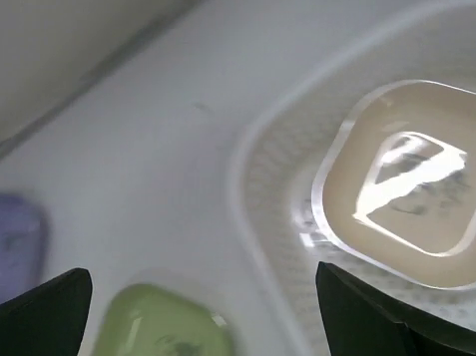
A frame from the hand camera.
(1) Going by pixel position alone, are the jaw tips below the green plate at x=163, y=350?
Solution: No.
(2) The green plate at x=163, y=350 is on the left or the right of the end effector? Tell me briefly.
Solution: Going by the photo, left.
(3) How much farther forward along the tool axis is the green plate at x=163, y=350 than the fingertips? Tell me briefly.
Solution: Approx. 73 mm.
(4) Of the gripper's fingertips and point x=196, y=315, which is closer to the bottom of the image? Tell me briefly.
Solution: Point x=196, y=315 is nearer the bottom of the image than the gripper's fingertips.
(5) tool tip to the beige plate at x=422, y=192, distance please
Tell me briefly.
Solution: My estimate: 238 mm.
